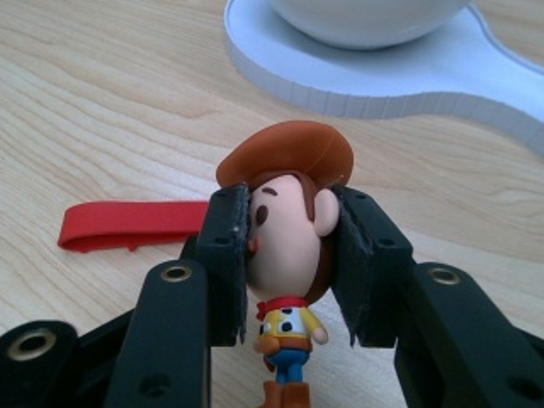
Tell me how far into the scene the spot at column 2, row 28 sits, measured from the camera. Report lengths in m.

That's 0.251 meters.

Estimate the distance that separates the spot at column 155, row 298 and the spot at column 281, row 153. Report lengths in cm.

It comes to 5.3 centimeters.

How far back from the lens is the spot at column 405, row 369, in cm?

The depth is 7.2 centimeters.

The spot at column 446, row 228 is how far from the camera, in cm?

16.6 centimeters from the camera.

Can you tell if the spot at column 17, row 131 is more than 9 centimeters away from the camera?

Yes

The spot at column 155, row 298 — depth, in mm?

Roughly 64 millimeters from the viewpoint.

